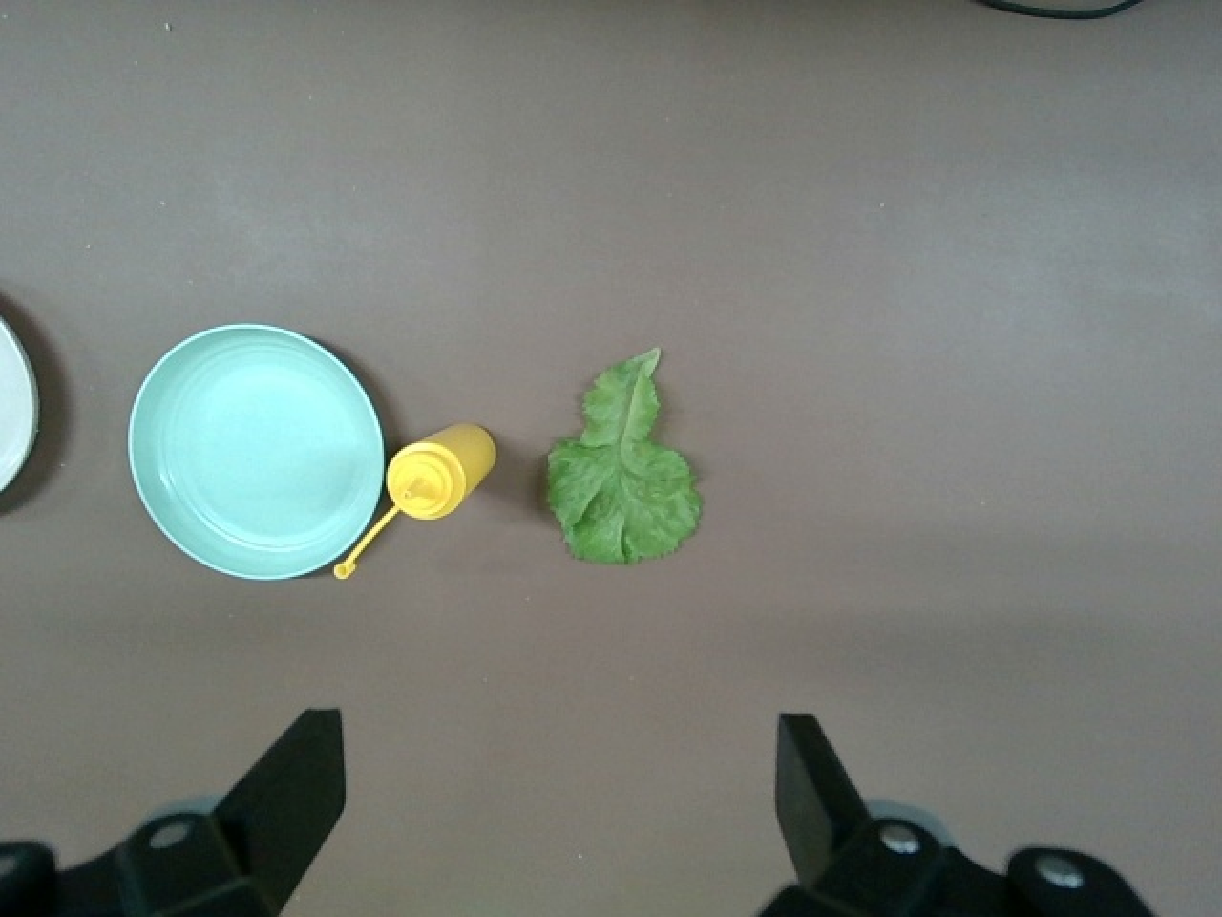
Is the measured width of the mint green plate located at (256, 457) below 30 centimeters?
Answer:
Yep
Imagine someone sliding the mint green plate located at (256, 457) over to the yellow squeeze bottle. Right or left, in the image?
Answer:
Right
Where is the leaf relative to the mint green plate located at (256, 457) in the image, left or right?
Answer:
Right
